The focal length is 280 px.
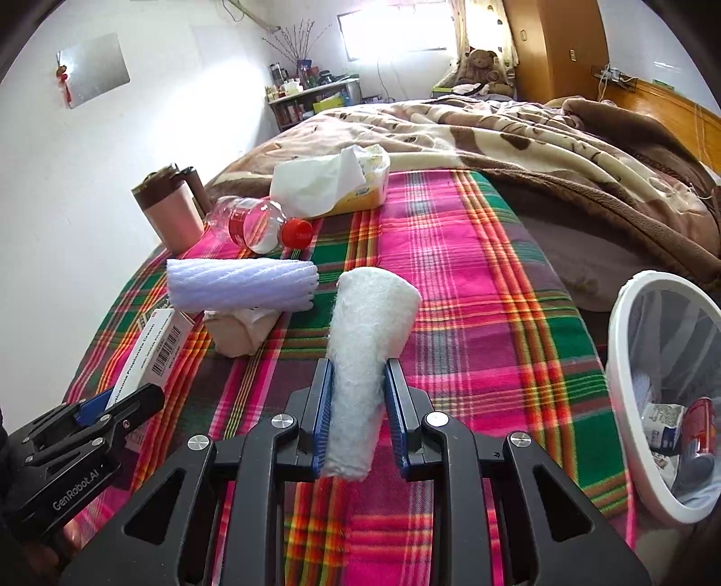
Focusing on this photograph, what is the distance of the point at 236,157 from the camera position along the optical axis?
1.61 m

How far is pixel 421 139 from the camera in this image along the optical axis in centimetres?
64.6

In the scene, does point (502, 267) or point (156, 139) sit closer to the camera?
point (502, 267)

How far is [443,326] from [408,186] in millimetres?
226

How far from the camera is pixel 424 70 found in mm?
1750

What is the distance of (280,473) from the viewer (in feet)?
0.21

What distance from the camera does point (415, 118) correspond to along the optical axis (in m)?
0.88

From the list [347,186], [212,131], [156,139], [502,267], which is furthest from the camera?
[212,131]

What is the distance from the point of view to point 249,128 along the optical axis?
66.26 inches

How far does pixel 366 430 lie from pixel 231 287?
0.393 ft

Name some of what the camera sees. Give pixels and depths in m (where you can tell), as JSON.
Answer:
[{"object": "tissue pack", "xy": [334, 184], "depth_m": 0.282}, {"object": "crumpled beige paper wad", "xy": [239, 331], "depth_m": 0.187}, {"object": "white fluffy roll", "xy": [365, 343], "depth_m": 0.114}, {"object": "rumpled brown blanket", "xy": [541, 144], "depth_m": 0.445}, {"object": "lilac foam net", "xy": [239, 283]}, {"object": "white trash bin", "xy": [631, 343]}]

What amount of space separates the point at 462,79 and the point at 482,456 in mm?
2561

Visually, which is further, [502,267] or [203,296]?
[502,267]

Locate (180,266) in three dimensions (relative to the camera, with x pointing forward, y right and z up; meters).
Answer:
(0.150, -0.108, 0.021)

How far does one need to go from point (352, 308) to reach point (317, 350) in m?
0.08

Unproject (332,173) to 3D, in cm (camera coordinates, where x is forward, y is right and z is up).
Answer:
(29.0, -2.3, 14.1)

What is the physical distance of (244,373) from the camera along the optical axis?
190 mm

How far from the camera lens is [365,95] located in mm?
2019
